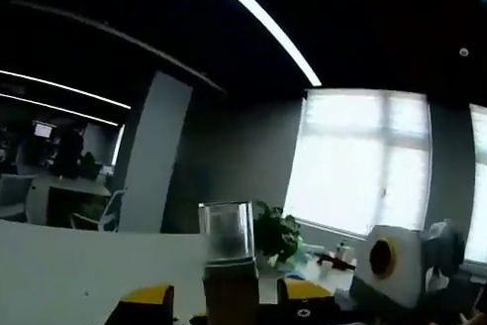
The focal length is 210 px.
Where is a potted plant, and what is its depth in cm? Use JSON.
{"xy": [275, 230], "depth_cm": 101.2}
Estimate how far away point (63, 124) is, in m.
3.863
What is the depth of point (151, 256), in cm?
90.9
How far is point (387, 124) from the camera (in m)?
1.840
